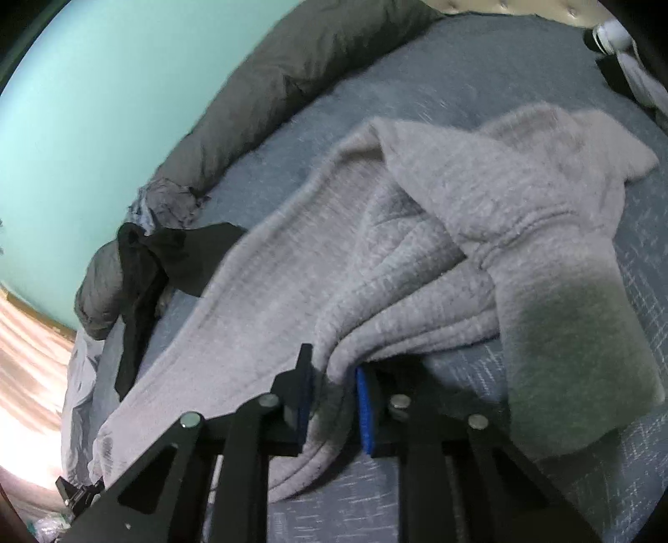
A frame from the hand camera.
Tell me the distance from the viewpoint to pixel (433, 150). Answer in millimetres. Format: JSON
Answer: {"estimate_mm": 105}
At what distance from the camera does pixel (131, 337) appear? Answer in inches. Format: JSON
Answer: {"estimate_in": 15.7}
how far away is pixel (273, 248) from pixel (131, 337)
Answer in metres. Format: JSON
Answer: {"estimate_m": 0.450}
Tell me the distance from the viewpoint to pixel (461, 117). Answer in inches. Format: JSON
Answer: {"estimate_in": 7.5}
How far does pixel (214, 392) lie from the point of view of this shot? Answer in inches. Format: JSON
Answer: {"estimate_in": 7.6}
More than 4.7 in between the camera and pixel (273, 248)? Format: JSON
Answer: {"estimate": true}
